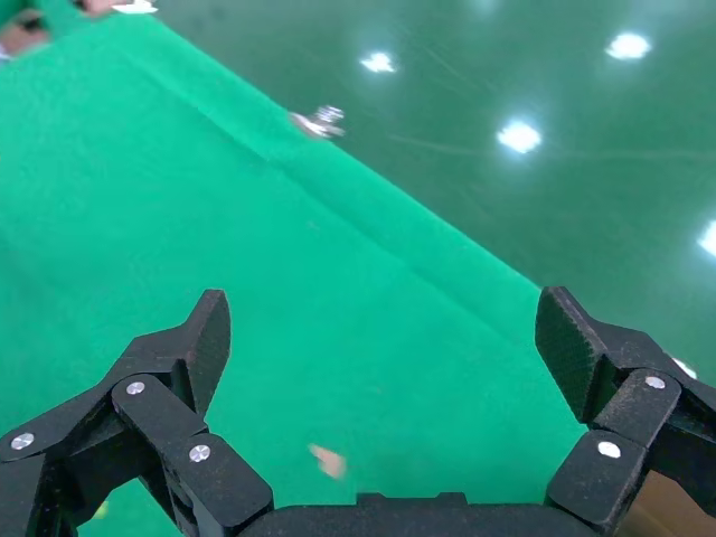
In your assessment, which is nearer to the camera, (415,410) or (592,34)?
(415,410)

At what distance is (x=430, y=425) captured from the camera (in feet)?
1.398

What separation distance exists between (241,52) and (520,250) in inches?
21.78

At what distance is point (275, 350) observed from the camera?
1.600 feet

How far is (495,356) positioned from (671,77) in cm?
42.8

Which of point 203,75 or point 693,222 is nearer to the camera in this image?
point 693,222

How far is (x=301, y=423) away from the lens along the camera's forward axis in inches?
17.51

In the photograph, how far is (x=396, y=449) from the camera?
42.0 centimetres

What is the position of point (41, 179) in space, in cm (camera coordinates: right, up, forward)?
(-44.6, 12.5, 67.9)

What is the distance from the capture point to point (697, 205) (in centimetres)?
49.6

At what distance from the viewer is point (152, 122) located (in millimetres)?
714

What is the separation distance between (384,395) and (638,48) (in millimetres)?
554

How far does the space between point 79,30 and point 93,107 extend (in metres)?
0.256

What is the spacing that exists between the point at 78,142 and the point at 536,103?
0.644 m

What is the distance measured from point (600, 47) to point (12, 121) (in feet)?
2.890

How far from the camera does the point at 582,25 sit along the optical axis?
67.3 cm

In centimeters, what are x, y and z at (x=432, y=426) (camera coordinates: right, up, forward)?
(6.5, -13.8, 42.5)

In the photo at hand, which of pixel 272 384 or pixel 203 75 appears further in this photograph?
pixel 203 75

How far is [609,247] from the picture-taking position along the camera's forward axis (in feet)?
1.599

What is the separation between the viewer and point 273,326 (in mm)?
503

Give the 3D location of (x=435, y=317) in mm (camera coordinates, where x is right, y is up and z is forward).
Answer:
(76, -48, 480)
